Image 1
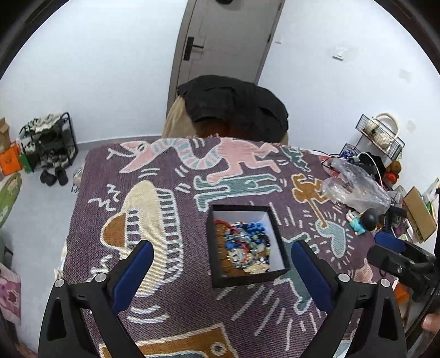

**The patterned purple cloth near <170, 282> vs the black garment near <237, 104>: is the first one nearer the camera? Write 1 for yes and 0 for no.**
1

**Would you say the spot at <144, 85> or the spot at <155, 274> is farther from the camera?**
the spot at <144, 85>

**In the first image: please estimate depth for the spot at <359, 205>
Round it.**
37cm

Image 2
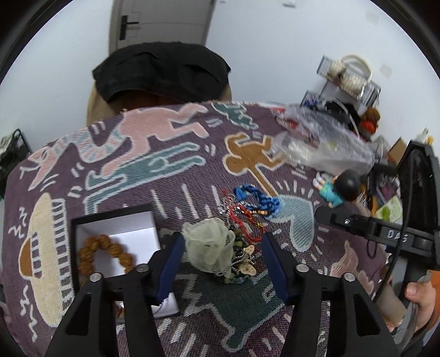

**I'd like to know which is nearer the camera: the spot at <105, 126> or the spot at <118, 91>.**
the spot at <105, 126>

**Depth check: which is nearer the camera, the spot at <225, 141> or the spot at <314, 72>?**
the spot at <225, 141>

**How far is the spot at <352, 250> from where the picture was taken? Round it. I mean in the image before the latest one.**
31cm

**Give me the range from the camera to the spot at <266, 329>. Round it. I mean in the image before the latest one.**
17cm

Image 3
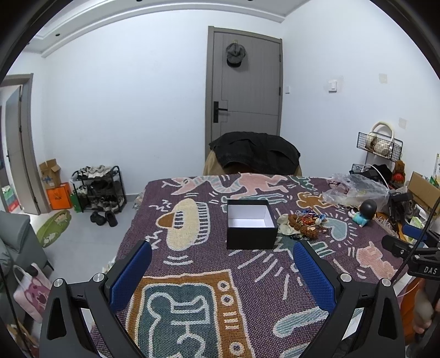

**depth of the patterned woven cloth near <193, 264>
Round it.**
30cm

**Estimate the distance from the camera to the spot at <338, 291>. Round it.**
6cm

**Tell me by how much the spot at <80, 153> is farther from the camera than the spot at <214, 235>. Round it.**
111cm

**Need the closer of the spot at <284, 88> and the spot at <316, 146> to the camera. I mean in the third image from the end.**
the spot at <316, 146>

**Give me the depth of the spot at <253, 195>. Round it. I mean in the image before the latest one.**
28cm

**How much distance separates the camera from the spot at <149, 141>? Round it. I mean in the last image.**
166cm

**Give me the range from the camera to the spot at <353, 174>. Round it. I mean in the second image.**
25cm

